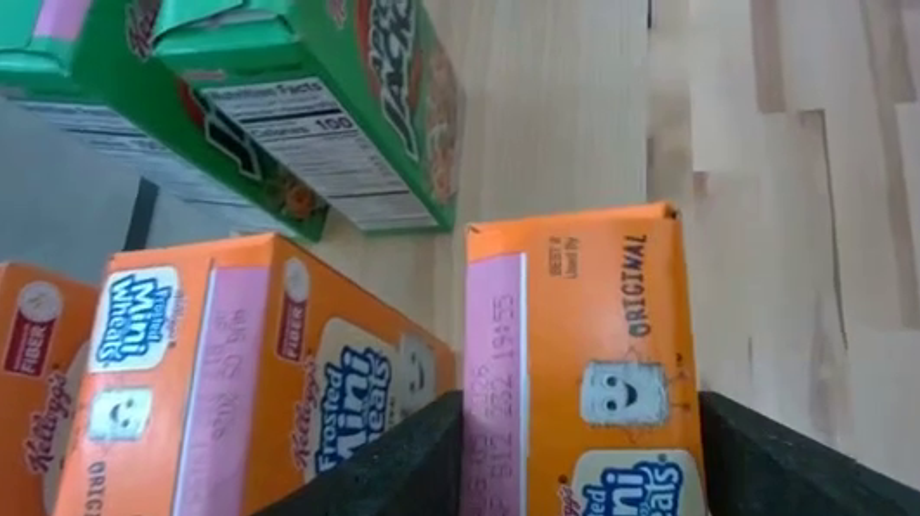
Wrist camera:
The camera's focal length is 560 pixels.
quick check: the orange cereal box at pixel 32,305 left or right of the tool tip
left

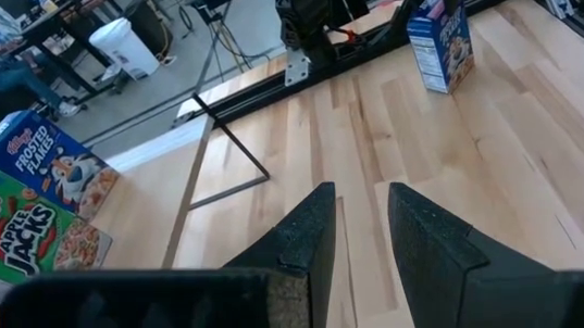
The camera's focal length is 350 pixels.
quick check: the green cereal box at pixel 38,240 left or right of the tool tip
left

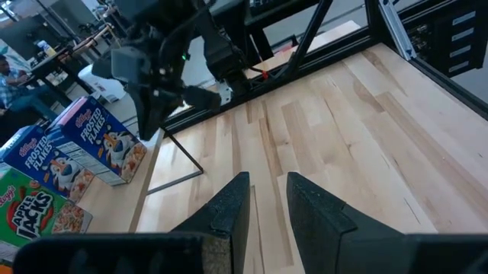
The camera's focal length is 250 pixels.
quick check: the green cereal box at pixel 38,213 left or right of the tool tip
left

